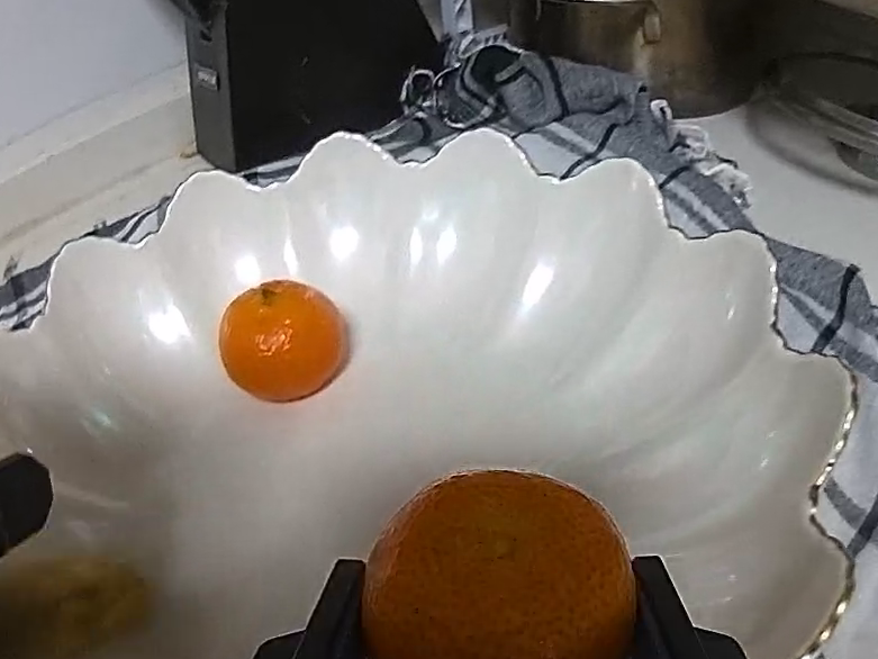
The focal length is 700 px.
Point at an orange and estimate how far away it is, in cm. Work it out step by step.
Location: (500, 586)
Endpoints: (362, 603), (635, 603)
Size in pixels = 635 − 362 = 273 px
Physical size ≈ 4.1 cm
Distance from the camera = focal length × physical size / size in pixels = 700 × 4.1 / 273 = 10.5 cm
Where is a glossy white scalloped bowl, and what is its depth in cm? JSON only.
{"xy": [539, 323], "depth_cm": 26.7}
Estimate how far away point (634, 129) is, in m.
0.39
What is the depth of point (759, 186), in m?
0.37
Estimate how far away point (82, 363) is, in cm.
23.7
